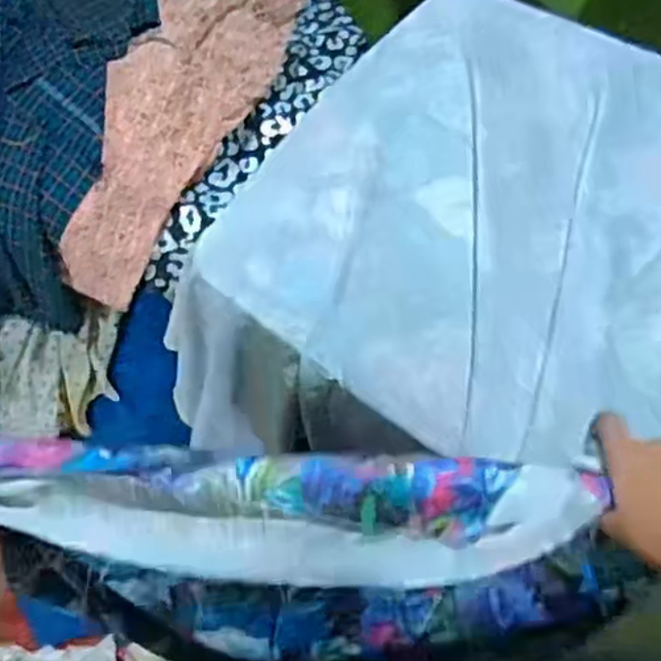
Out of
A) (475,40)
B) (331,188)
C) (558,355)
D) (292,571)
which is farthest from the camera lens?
(475,40)

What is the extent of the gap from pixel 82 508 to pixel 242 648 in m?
0.268

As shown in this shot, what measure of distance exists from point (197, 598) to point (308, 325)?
247mm

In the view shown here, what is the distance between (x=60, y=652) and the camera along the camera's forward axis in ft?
3.979

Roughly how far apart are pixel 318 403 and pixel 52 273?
1.294 feet

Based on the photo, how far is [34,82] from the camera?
0.834m

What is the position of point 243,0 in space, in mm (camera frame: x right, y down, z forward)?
(-108, -414, 962)

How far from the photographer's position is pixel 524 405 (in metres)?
0.635

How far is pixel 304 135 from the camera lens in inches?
30.59

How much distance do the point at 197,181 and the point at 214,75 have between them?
5.51 inches

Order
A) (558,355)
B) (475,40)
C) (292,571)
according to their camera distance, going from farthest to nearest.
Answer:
(475,40)
(558,355)
(292,571)

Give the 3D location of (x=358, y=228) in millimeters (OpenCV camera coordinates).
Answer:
(24, -92, 714)

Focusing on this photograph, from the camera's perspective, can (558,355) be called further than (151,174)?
No

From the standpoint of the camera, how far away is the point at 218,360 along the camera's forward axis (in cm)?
78.1

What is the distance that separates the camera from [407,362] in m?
0.657

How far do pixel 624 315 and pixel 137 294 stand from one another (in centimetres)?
52.1

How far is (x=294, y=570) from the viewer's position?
0.532 meters

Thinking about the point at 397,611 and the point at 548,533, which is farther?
the point at 397,611

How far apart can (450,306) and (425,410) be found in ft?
0.321

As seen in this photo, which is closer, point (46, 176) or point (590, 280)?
point (590, 280)

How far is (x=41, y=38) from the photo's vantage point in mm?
848

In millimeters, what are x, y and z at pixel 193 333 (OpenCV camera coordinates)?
(-140, 2, 802)

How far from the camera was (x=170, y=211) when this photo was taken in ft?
2.791
